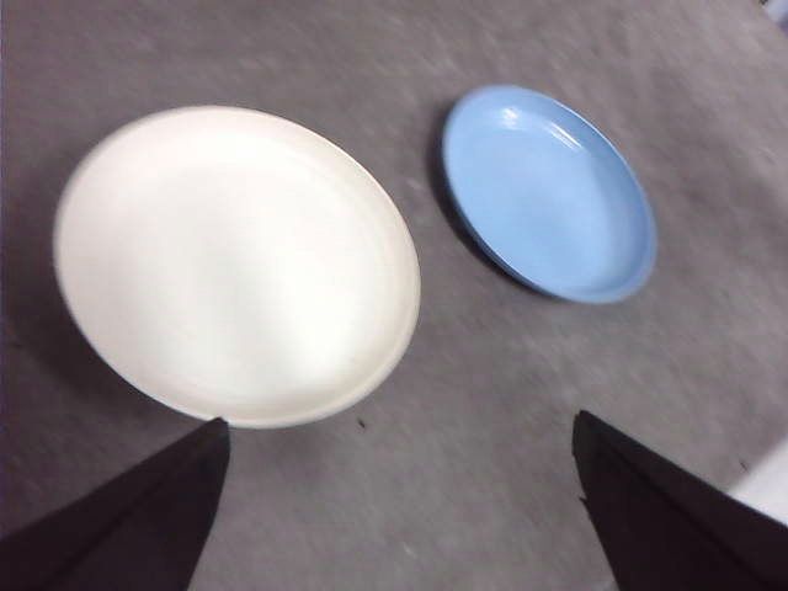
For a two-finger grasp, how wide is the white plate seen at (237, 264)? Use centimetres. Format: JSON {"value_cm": 20.4}
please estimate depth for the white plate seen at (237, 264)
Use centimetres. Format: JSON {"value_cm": 34.0}
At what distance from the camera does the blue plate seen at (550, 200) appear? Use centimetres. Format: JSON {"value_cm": 48.4}
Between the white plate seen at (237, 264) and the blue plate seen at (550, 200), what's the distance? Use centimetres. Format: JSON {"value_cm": 27.8}
